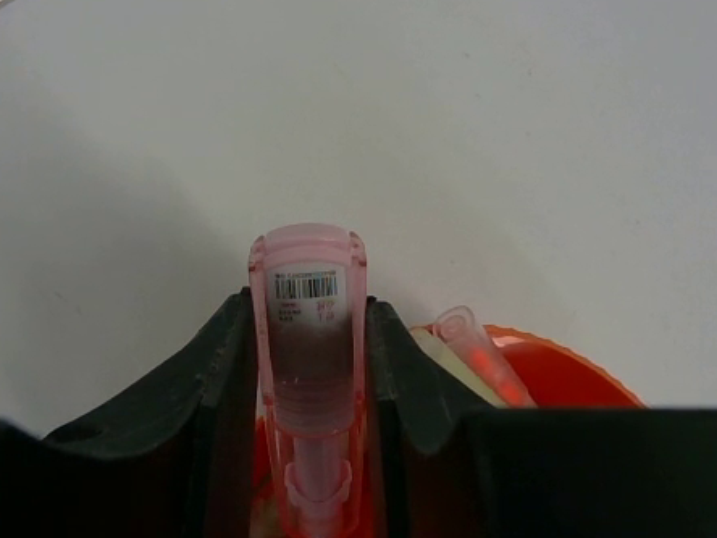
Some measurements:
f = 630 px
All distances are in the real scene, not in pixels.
The straight-line distance between the spot at column 297, row 39 and the spot at column 165, row 47 is 64 mm.
distance from the spot at column 524, row 63 to the spot at column 649, row 99 is roughly 67 mm
Relative to the camera, the spot at column 297, row 39 sits at a depth of 304 mm.
The spot at column 289, row 94 is at a depth of 297 mm.
The distance from the camera to the spot at column 524, row 63 is 315 mm.
The camera's distance to the spot at column 698, row 307 comes out to 296 mm.
Relative to the camera, the spot at column 165, row 47 sits at a depth of 295 mm.
The distance between the lens and the spot at column 57, row 249 is 268 mm.
